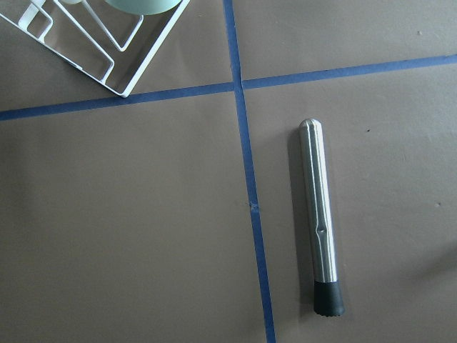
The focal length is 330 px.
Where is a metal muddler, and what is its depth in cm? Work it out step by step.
Position in the image: (329, 305)
Endpoints: (305, 120), (330, 316)
Size in the image = sqrt((330 - 305)^2 + (316 - 120)^2) = 198 px
Actual size ≈ 20.8 cm
Distance = focal length * actual size / size in the image = 330 * 20.8 / 198 = 34.7 cm
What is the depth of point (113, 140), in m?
0.358
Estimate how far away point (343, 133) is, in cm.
36.5
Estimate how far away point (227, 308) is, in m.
0.367
